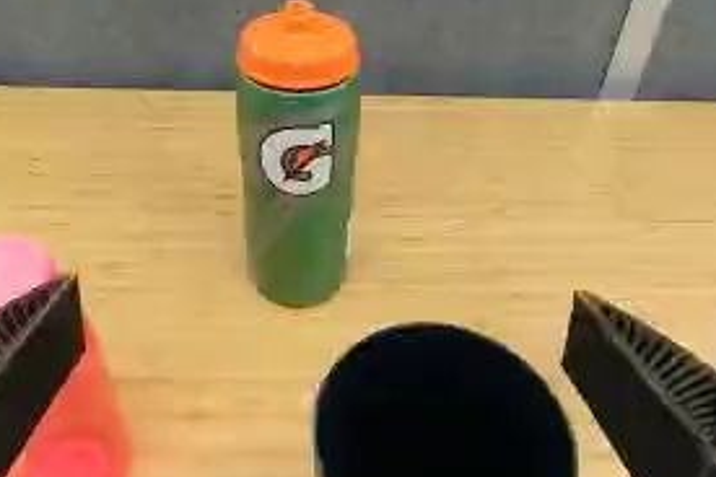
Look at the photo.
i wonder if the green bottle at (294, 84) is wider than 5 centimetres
Yes
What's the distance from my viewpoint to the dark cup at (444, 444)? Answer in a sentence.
The dark cup at (444, 444) is at a depth of 28.4 centimetres.
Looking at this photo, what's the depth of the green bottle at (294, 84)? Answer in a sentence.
The picture puts the green bottle at (294, 84) at a depth of 34.1 centimetres.
